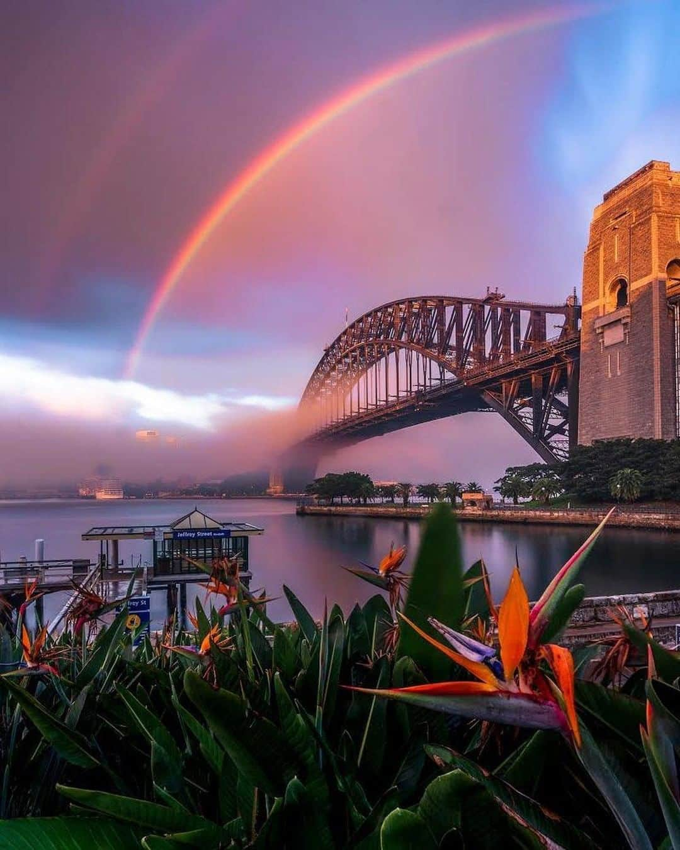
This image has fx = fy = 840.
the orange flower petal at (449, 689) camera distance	79.4 centimetres
